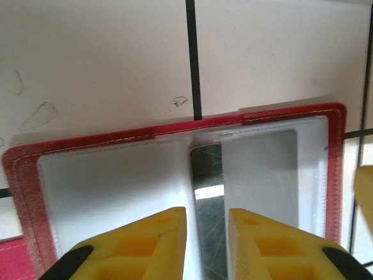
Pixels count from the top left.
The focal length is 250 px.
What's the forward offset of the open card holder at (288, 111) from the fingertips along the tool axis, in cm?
5.2
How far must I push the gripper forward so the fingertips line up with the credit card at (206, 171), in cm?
2.8
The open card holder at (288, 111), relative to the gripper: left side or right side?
right
